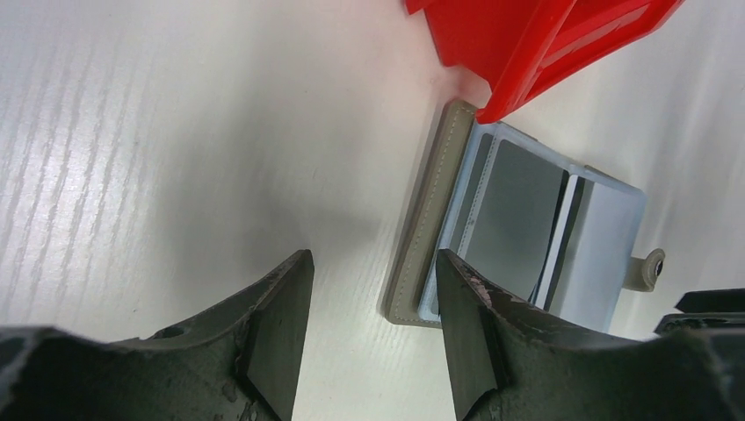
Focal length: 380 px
Input: Going 60 mm along the direction the fingers point: short of the red plastic bin @ x=524, y=41 still? Return a boolean.
Output: False
Input: Which way must you shift to be aligned with the red plastic bin @ x=524, y=41: left or right?
Output: Right
